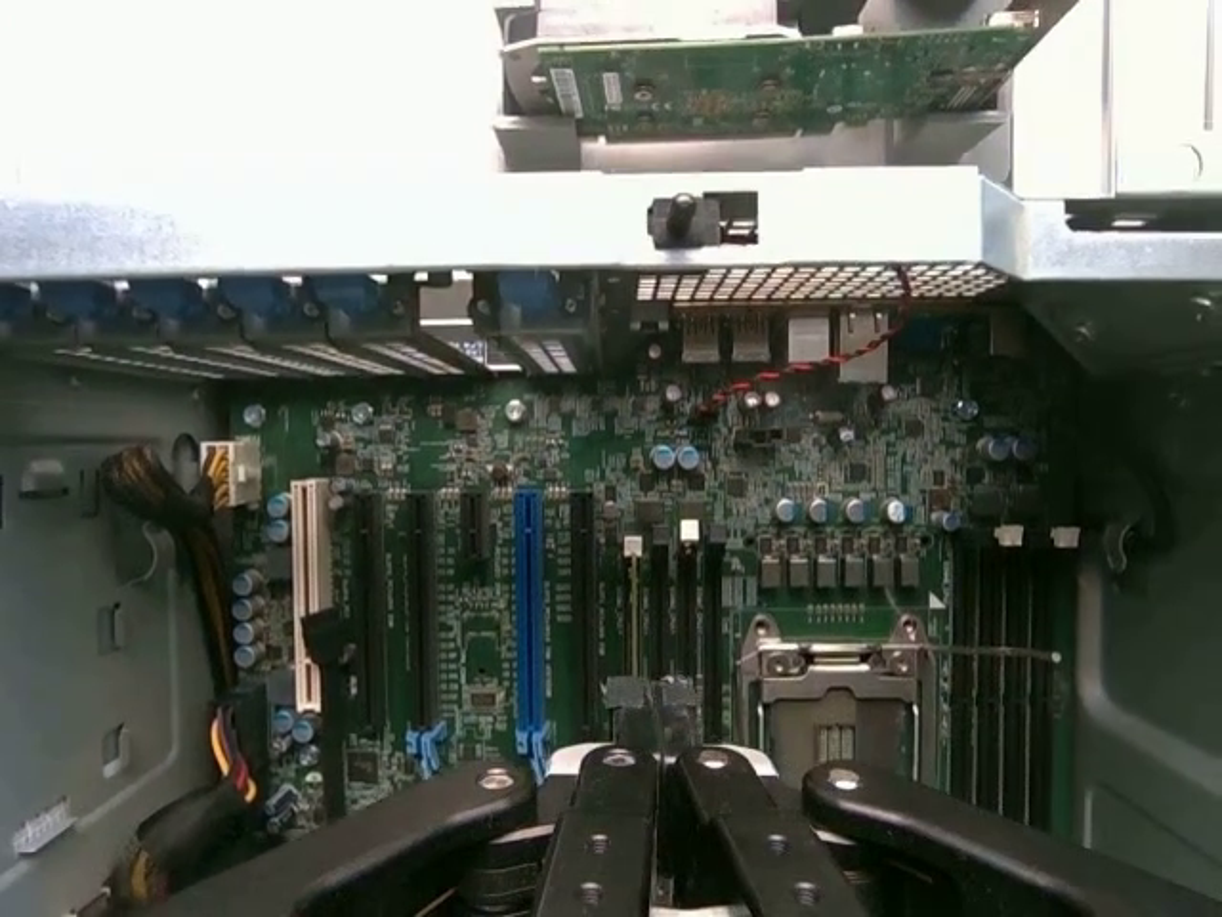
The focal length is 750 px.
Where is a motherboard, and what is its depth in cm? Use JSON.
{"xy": [829, 553], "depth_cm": 28.4}
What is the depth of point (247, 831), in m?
0.27
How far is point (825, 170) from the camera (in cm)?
13.3
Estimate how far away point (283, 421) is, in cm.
28.6
